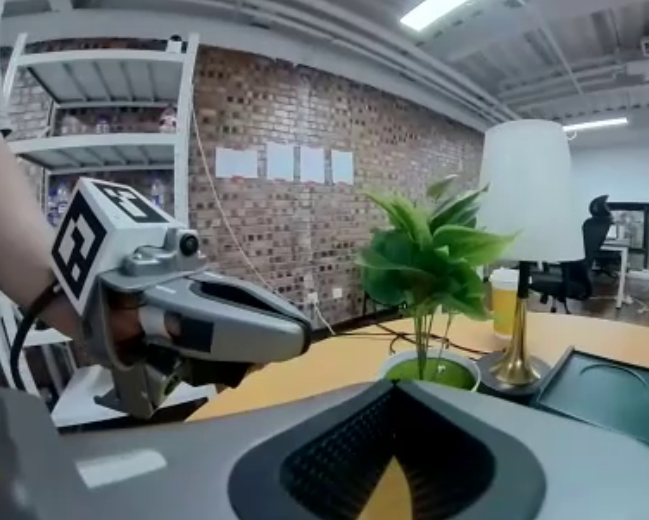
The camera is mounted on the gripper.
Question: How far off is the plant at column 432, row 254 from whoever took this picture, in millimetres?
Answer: about 173 mm

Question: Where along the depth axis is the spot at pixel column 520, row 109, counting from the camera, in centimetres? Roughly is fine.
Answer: about 270 cm

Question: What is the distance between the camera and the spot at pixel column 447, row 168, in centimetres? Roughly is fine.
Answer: about 292 cm

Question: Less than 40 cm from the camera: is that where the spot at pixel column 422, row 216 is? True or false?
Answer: true

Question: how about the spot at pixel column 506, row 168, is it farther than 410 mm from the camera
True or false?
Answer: false

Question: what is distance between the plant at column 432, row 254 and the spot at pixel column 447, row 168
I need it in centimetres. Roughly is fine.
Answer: about 331 cm

